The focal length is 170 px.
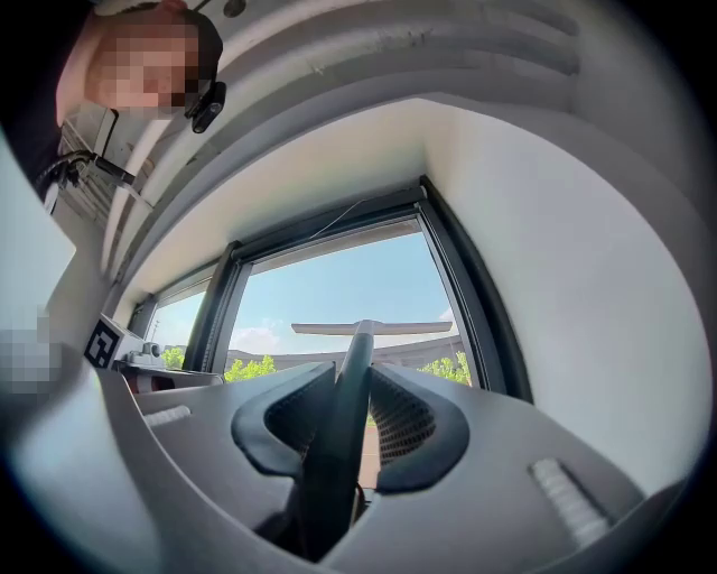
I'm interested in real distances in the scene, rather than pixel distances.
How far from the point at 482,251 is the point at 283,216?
667 mm

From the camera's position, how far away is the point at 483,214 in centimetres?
23.9

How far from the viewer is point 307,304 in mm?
595

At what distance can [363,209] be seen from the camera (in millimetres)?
523

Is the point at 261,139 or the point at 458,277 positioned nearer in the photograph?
the point at 458,277

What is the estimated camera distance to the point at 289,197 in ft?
1.813

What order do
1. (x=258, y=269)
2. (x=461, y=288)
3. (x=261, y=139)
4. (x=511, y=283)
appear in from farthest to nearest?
(x=258, y=269) > (x=261, y=139) > (x=461, y=288) > (x=511, y=283)

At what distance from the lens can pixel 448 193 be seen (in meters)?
0.365

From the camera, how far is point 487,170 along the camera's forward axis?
7.17 inches

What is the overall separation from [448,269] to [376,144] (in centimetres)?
41.0

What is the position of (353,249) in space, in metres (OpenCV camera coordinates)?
(-0.020, -0.141, 0.659)

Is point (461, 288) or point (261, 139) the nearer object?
point (461, 288)

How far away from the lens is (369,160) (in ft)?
1.506

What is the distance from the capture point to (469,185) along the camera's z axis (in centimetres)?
24.9

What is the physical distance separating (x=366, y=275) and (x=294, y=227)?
1.056 ft

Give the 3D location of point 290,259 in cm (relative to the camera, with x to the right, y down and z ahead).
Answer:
(-29.1, -11.1, 69.8)

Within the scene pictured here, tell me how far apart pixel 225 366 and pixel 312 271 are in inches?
19.16
